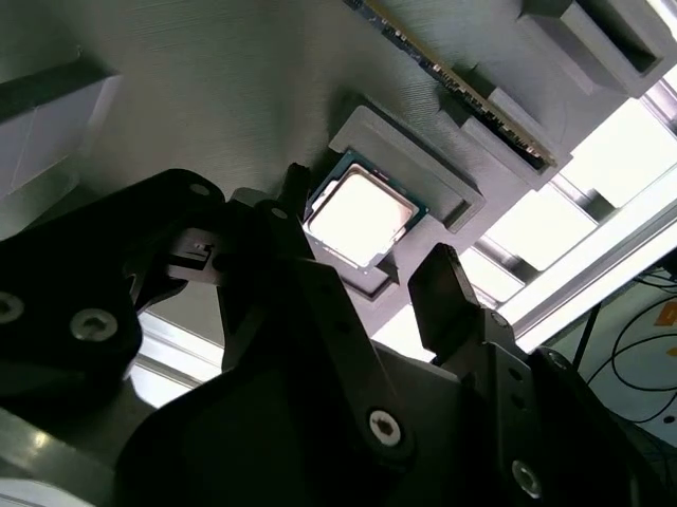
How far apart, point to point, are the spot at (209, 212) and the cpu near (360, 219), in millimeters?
~61 mm.
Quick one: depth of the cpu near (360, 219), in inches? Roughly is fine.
~6 in.
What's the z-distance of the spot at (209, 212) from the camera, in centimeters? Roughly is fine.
~10 cm.
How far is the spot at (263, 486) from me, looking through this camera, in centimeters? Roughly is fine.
~6 cm.
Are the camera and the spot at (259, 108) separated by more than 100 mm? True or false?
True.
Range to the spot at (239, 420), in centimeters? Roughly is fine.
~6 cm.
